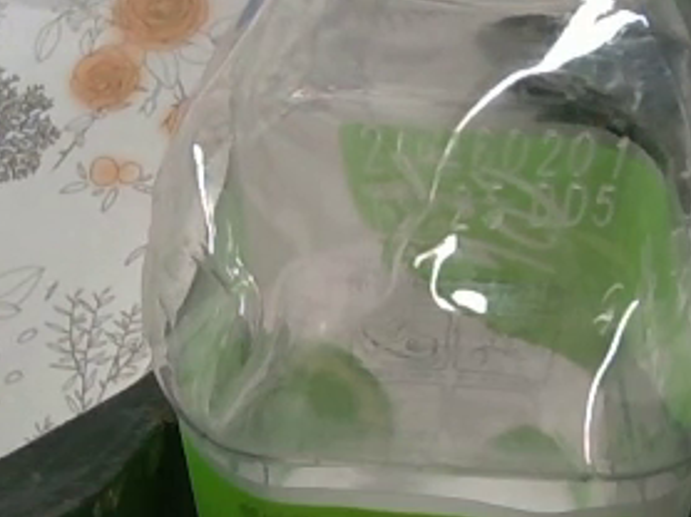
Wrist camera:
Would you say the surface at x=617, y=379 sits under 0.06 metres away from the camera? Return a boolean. False
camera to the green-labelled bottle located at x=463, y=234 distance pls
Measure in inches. Close to 3.3 inches.
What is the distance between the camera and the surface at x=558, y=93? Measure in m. Roughly 0.083 metres from the viewpoint.
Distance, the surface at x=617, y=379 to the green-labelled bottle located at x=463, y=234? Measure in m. approx 0.019 metres
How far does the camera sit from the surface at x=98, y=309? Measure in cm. About 37.9 centimetres.
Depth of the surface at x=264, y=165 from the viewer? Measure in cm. The camera is 9.0 centimetres from the surface at x=264, y=165.
